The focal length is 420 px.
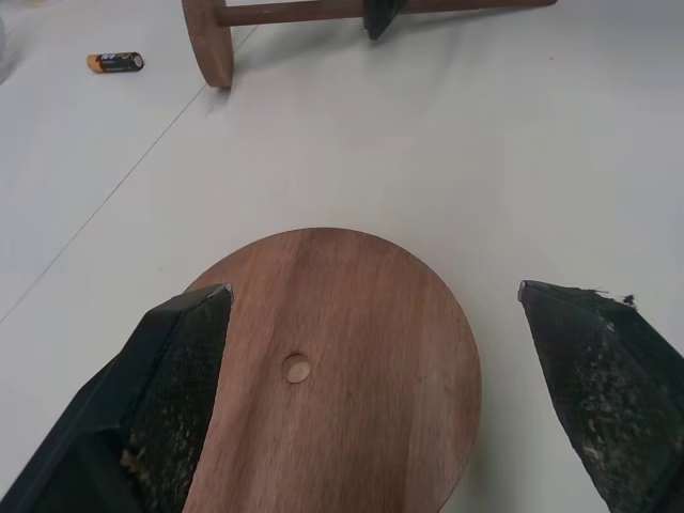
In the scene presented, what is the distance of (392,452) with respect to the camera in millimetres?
143

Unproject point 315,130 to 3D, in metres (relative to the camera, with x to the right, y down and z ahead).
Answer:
(-0.016, -0.080, 0.264)

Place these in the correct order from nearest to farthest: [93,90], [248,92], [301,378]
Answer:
1. [301,378]
2. [248,92]
3. [93,90]

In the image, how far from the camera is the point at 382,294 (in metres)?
0.178

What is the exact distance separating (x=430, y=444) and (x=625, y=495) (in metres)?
0.083

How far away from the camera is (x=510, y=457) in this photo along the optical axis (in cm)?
14.1

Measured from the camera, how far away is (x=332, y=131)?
0.852ft

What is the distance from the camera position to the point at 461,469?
138 millimetres

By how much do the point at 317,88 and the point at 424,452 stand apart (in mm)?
239

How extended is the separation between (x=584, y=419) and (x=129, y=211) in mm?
258

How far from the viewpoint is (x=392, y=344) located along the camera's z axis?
16.5cm

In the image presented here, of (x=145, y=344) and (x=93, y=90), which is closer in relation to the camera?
(x=145, y=344)

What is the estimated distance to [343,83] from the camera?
0.286m

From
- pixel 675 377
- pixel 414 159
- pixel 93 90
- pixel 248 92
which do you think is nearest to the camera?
pixel 675 377

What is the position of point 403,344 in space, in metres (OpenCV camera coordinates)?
(0.024, 0.033, 0.164)

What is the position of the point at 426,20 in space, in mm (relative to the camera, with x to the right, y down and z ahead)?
(63, -177, 309)

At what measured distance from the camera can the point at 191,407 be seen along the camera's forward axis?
0.075 m

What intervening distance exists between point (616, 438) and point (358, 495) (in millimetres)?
94

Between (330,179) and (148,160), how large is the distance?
0.440 feet

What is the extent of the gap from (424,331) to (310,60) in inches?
9.24

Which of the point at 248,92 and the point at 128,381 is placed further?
the point at 248,92

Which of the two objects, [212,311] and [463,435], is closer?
[212,311]

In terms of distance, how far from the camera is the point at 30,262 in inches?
9.80
